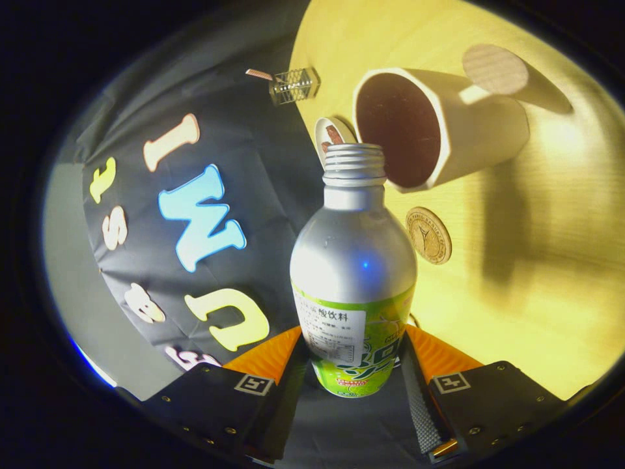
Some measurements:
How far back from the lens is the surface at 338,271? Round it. 8 cm
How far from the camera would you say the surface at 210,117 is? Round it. 65 cm
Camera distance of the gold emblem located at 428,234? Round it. 28 cm
